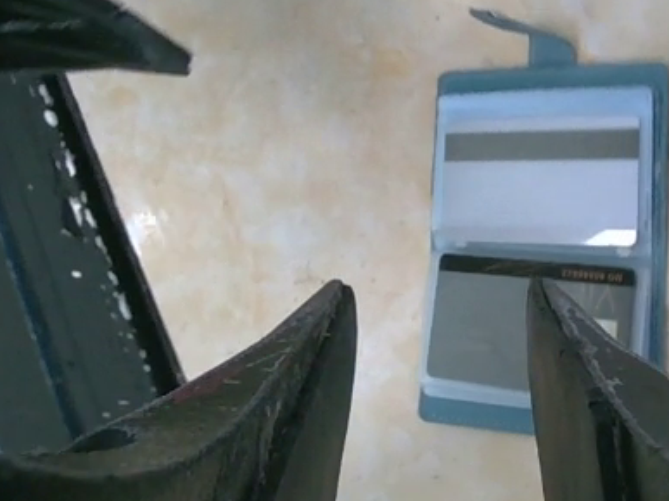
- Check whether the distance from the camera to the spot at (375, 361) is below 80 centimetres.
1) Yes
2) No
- 1)
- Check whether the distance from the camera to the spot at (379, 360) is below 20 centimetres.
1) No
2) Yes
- 1)
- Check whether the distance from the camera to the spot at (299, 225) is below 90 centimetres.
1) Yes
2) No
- 1)
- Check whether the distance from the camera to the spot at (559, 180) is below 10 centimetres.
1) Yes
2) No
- 2)
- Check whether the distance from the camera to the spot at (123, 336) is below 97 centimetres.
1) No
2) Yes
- 2)
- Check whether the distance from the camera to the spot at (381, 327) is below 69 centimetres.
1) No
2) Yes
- 2)
